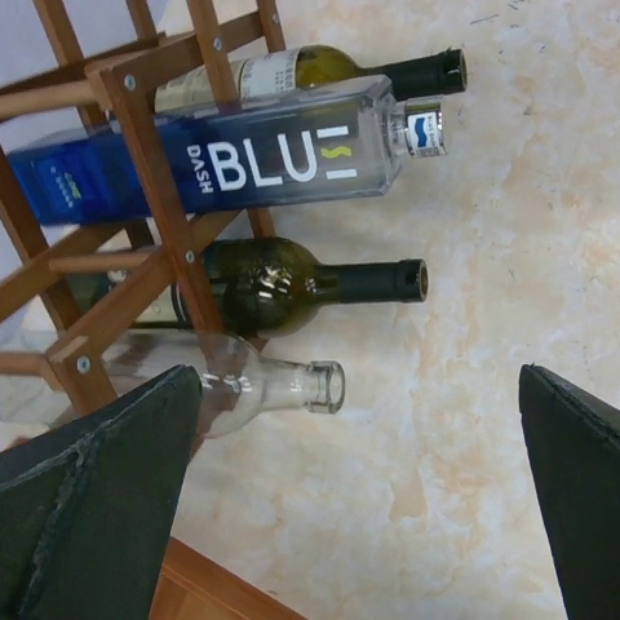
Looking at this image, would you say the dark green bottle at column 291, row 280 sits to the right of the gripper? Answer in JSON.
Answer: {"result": false}
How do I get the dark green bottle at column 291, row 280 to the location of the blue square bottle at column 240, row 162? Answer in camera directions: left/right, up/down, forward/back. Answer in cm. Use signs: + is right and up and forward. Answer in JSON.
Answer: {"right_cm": -2.5, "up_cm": 7.0, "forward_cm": -4.8}
